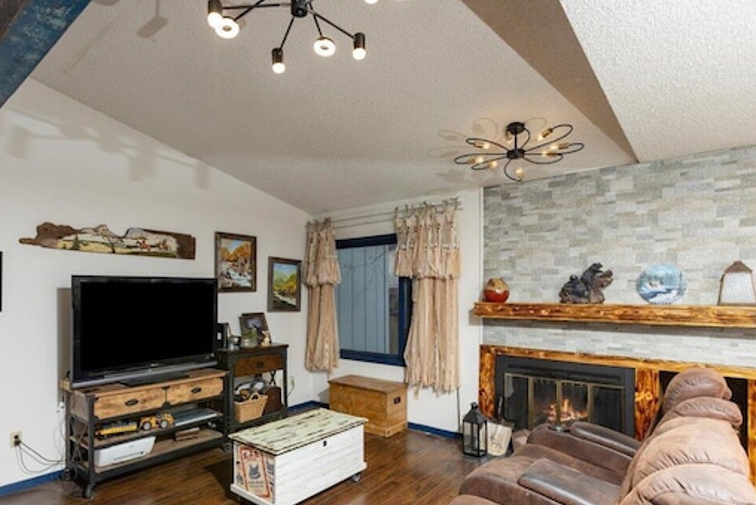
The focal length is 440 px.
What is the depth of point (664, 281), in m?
3.12
